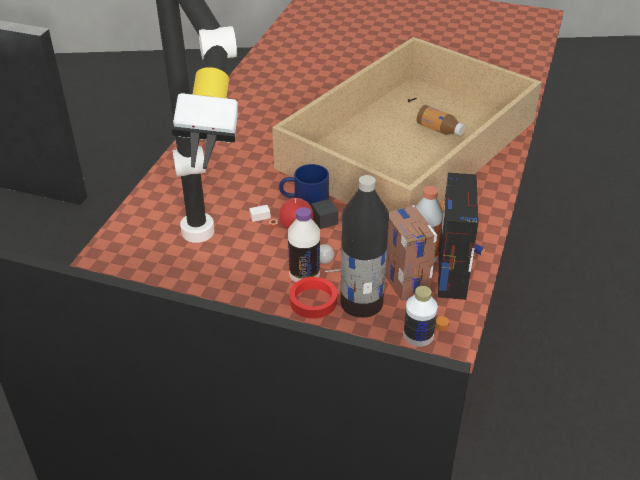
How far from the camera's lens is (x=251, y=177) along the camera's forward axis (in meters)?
2.04

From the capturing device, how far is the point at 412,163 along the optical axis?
2.08 meters

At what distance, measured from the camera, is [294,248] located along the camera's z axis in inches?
66.67

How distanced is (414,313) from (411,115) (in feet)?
2.74

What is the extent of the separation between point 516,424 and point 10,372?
4.704ft

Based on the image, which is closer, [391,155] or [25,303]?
[25,303]

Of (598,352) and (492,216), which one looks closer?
(492,216)

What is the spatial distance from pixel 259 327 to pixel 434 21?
1693 millimetres

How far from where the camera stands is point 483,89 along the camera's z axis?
226.7cm

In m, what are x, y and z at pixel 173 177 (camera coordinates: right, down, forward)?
(-0.359, -0.153, 2.039)

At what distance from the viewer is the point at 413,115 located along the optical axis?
224.8cm

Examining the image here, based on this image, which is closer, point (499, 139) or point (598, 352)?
point (499, 139)

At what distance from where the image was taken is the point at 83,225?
3093mm

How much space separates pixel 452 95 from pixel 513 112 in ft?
0.92

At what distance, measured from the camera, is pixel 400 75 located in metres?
2.35

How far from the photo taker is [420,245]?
63.99 inches

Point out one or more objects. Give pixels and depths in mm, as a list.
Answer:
- box (457, 235): 1605 mm

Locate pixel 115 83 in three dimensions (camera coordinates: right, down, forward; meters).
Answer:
(-0.956, -0.732, 3.888)
